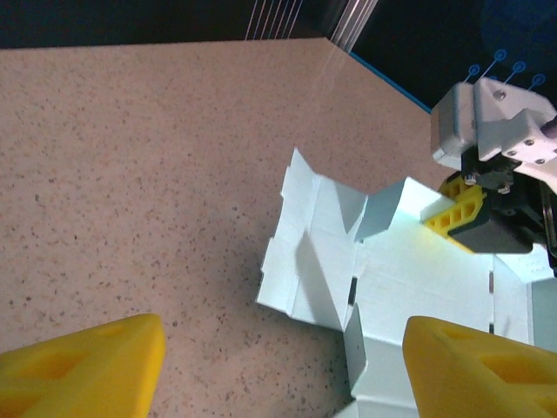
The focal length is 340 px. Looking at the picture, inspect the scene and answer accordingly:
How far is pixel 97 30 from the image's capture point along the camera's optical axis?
0.362 metres

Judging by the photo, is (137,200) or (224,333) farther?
(137,200)

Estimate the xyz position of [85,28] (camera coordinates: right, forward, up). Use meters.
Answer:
(-0.202, 0.351, 0.188)

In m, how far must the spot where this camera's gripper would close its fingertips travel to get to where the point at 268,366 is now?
0.133

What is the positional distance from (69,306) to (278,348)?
12.7 cm

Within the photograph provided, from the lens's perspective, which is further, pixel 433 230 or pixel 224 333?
pixel 433 230

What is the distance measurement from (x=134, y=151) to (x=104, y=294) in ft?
0.434

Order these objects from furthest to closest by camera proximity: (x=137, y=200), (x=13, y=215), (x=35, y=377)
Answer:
(x=137, y=200) → (x=13, y=215) → (x=35, y=377)

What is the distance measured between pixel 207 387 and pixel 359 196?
0.165 meters

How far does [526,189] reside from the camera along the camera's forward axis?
0.197 metres

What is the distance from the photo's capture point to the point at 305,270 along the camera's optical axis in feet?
0.731

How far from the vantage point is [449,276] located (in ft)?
0.900

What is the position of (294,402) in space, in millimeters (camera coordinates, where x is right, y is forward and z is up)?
(10, 201, -116)

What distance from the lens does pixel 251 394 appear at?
19.5cm

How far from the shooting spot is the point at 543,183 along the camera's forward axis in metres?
0.194

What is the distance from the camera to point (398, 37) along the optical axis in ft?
2.200

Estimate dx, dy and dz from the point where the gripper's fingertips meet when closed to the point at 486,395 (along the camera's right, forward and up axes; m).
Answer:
(0.034, -0.036, 0.002)

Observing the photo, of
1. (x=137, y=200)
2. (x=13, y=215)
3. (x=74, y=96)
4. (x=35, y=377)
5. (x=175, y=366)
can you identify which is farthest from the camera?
(x=74, y=96)

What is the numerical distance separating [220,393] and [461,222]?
0.190 m

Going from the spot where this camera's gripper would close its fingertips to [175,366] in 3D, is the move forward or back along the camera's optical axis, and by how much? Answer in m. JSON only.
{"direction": "forward", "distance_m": 0.097}

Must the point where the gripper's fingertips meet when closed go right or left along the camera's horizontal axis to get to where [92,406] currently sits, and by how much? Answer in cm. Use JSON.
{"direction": "left", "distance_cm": 3.5}

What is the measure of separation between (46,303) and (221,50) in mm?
407

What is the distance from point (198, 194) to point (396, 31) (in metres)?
0.597

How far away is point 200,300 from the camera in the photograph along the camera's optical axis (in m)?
0.221

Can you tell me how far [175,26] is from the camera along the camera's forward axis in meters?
0.426

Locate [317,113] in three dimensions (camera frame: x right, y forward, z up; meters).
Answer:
(0.053, 0.460, 0.129)

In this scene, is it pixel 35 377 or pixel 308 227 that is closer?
pixel 35 377
